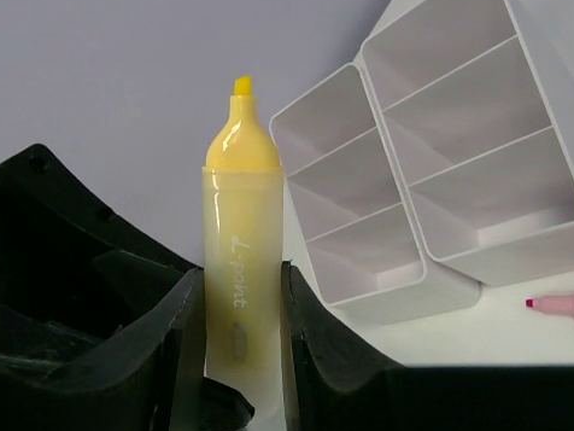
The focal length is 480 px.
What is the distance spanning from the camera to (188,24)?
0.495m

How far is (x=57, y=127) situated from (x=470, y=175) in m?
0.408

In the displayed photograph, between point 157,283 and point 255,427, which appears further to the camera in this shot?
point 255,427

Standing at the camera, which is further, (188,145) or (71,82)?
(188,145)

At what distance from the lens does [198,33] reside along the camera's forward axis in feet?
1.649

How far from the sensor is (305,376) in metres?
0.074

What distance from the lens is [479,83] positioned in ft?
0.975

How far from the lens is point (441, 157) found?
35.3 cm

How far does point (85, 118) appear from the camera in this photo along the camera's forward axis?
0.495 meters

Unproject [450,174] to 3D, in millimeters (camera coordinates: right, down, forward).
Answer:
(100, -25, 299)

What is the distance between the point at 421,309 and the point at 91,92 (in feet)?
1.260

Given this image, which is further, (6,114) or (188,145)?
(188,145)

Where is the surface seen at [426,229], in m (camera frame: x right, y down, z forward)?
(0.089, 0.009, 0.310)

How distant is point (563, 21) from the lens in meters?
0.375

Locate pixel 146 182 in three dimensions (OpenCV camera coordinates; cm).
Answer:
(-16.7, -3.9, 55.8)

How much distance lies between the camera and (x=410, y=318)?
1.253 ft

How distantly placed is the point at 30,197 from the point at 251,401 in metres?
0.107

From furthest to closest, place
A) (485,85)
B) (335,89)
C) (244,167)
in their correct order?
(335,89), (485,85), (244,167)

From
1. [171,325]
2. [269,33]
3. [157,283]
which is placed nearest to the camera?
[171,325]

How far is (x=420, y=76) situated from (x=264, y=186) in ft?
0.823

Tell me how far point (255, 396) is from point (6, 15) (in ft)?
1.462

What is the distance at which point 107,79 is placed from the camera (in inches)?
19.14

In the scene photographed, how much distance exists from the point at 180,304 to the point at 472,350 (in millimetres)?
287
